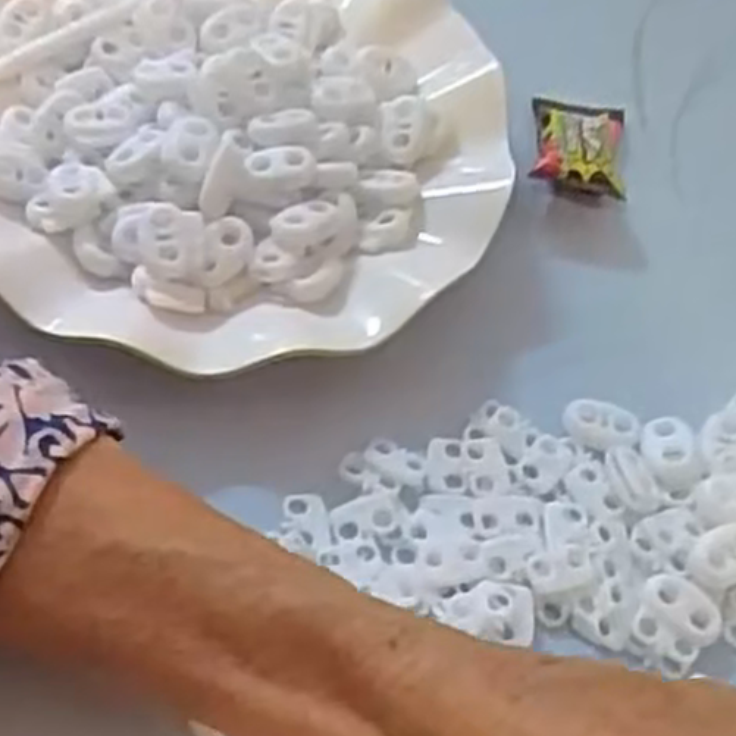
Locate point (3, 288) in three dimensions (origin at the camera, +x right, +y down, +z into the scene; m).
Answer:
(-0.103, -0.023, 0.305)

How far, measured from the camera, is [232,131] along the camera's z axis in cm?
35.0

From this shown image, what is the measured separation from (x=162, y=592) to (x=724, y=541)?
0.16m

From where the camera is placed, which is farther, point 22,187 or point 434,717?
point 22,187

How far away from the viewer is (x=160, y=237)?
317 mm

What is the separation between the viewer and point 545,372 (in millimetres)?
348

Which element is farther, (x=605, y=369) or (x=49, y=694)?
(x=605, y=369)

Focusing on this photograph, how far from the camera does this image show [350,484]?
31.2 cm

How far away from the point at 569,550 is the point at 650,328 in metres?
0.09

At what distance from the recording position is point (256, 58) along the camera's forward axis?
14.28 inches

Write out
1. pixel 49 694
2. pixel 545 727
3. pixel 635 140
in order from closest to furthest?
pixel 545 727
pixel 49 694
pixel 635 140

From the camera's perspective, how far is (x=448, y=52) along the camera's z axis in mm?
387

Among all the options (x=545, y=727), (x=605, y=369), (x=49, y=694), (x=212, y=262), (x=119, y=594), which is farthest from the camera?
(x=605, y=369)

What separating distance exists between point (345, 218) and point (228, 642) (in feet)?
0.54

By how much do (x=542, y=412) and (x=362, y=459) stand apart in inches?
2.31

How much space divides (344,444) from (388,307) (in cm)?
4.3

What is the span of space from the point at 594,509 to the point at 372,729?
130mm

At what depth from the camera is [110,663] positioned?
228 millimetres

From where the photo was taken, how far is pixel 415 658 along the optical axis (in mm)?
207

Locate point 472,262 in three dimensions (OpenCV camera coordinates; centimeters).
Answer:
(3.0, -3.1, 33.9)

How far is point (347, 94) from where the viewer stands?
0.37 metres

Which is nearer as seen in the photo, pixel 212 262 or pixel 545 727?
pixel 545 727

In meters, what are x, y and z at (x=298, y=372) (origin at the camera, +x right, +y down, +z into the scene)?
(-0.020, 0.001, 0.310)
